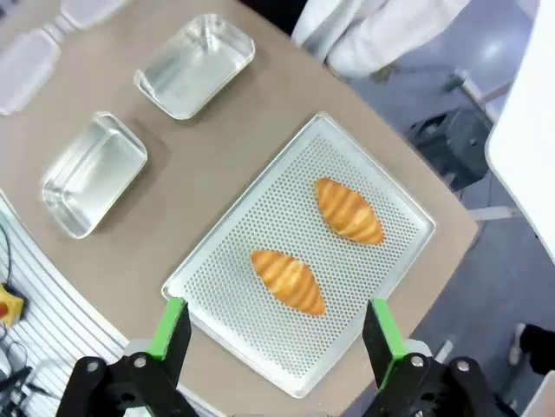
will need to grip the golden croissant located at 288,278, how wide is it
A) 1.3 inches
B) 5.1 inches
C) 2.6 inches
C
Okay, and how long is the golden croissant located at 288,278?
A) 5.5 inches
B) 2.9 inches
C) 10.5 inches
A
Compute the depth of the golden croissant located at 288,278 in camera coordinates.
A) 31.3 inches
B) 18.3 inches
B
